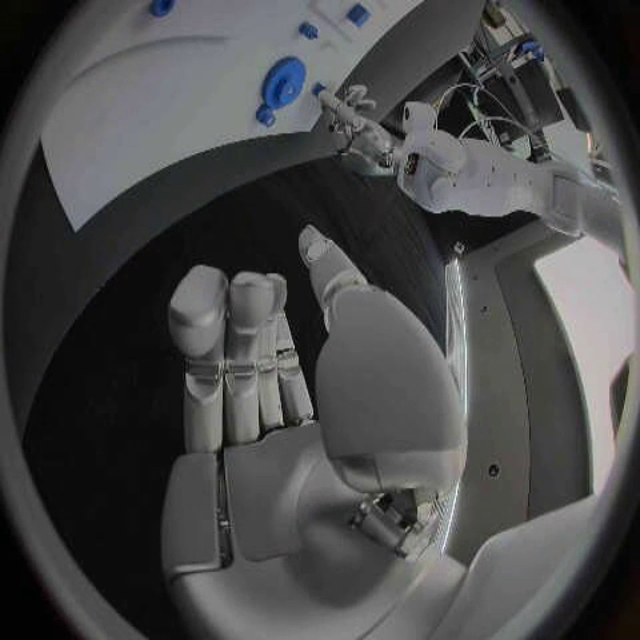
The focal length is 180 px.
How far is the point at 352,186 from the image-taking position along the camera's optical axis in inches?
48.02

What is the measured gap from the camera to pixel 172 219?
0.649ft

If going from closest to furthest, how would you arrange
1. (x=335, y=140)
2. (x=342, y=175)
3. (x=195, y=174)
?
(x=195, y=174) → (x=335, y=140) → (x=342, y=175)

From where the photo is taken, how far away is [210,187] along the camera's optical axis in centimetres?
22.0

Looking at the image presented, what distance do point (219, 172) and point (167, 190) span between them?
0.283 feet

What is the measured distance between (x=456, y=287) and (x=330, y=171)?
2.244 m

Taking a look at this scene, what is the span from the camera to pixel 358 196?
1233mm

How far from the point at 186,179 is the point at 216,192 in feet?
0.278

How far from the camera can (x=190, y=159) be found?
148 millimetres

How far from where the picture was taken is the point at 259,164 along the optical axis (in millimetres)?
280

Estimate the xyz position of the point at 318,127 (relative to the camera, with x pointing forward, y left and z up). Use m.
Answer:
(0.306, -0.006, 0.337)

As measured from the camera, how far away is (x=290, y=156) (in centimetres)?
33.8

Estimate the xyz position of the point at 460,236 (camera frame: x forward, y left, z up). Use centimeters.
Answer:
(223.0, -235.9, 108.5)

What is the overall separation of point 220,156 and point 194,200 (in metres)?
0.068

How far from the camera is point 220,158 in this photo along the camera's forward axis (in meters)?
0.190

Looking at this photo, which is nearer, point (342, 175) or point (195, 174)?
point (195, 174)

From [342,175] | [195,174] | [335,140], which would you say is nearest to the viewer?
[195,174]

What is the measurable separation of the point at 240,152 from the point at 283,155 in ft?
0.435

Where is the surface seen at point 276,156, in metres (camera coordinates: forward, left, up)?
(0.300, 0.077, 0.264)

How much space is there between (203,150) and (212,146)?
0.013m

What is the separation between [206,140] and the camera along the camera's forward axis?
0.465 ft
